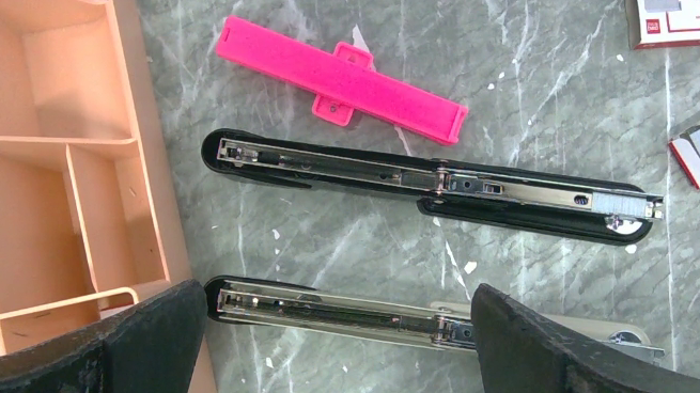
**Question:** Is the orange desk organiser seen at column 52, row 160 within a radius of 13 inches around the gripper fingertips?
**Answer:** yep

